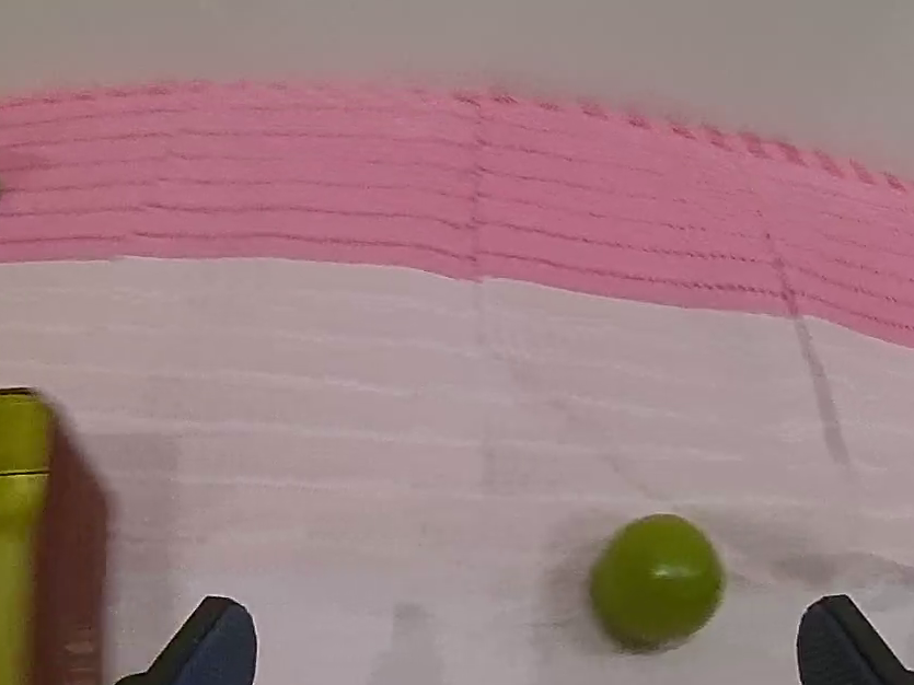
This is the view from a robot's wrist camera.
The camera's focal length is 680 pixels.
Q1. Test: the green round fruit width greater than 4 inches? Write 1 for yes and 0 for no.
A1. 0

